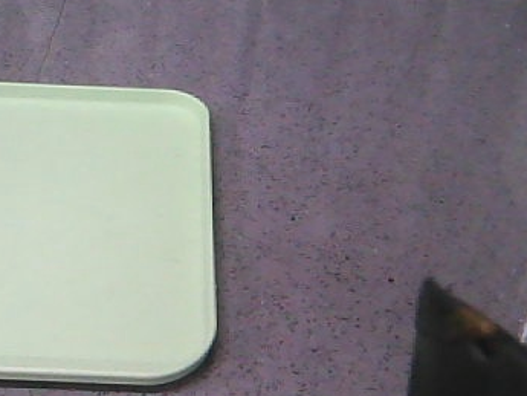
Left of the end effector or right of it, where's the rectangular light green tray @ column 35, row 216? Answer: left
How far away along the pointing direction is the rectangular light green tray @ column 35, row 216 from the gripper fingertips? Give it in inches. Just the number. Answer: 12.3
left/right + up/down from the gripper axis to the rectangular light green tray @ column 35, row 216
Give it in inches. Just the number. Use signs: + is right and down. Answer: (-3.1, 4.9)
